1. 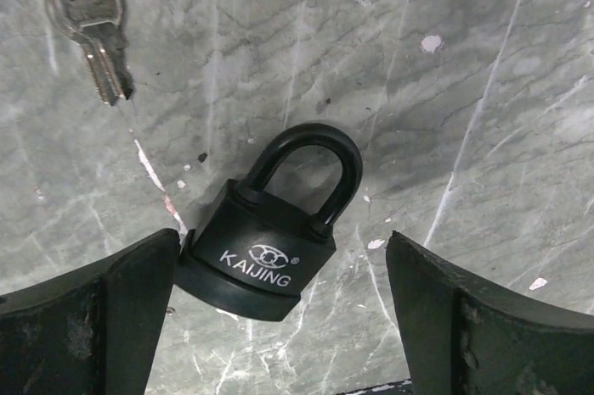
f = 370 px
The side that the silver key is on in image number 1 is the left.
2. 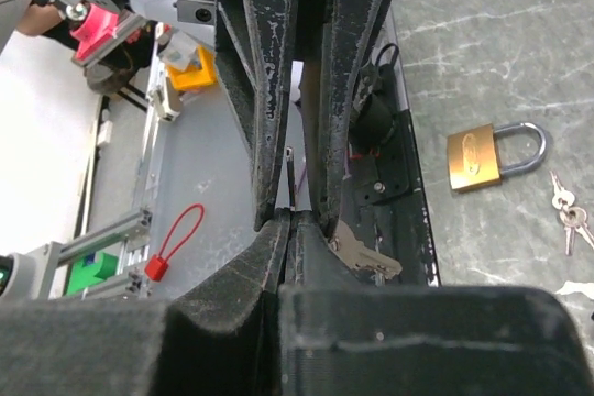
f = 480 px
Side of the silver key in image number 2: right.
